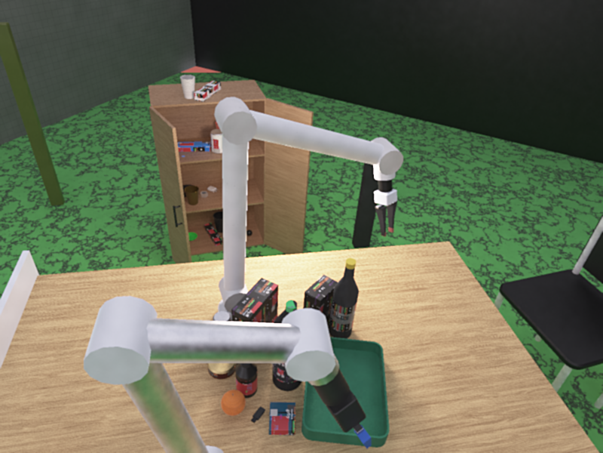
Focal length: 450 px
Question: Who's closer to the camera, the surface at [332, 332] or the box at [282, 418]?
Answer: box at [282, 418]

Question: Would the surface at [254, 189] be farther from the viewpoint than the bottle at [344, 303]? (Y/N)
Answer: Y.

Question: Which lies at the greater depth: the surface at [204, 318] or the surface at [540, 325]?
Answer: surface at [540, 325]

